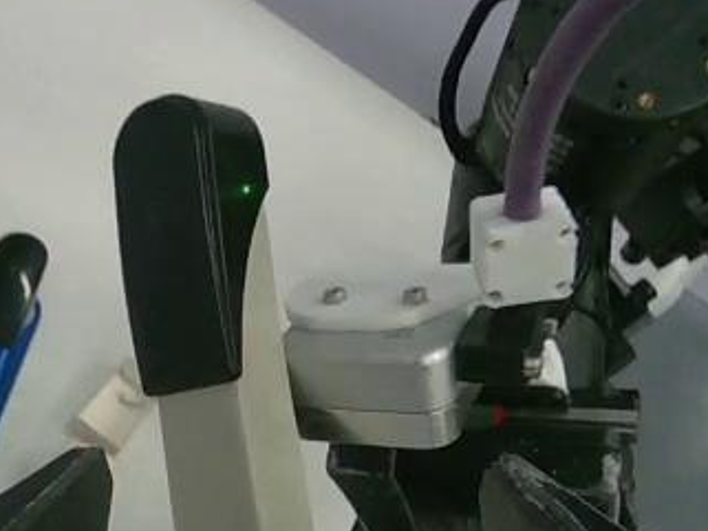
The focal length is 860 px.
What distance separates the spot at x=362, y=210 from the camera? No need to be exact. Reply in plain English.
Looking through the camera, the spot at x=362, y=210 is about 26 inches away.
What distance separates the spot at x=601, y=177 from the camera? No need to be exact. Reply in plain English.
Looking through the camera, the spot at x=601, y=177 is about 10 inches away.
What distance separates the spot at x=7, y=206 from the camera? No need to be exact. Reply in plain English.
Looking through the camera, the spot at x=7, y=206 is about 20 inches away.
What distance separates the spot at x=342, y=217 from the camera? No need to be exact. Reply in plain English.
Looking through the camera, the spot at x=342, y=217 is about 26 inches away.
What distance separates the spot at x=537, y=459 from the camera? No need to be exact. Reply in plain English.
Looking through the camera, the spot at x=537, y=459 is about 9 inches away.
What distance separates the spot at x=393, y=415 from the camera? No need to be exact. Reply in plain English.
Looking through the camera, the spot at x=393, y=415 is about 7 inches away.
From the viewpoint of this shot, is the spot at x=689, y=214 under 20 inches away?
Yes
